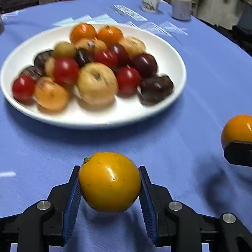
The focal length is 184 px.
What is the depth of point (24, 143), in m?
0.185
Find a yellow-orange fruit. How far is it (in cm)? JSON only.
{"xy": [109, 181], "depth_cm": 9.2}
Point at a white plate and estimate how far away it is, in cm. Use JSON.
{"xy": [178, 65], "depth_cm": 23.9}
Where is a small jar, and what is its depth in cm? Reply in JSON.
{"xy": [181, 5], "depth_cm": 44.3}
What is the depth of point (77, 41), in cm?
27.2
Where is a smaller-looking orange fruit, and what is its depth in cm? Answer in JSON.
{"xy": [241, 130], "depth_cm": 11.0}
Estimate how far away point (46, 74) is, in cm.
21.5
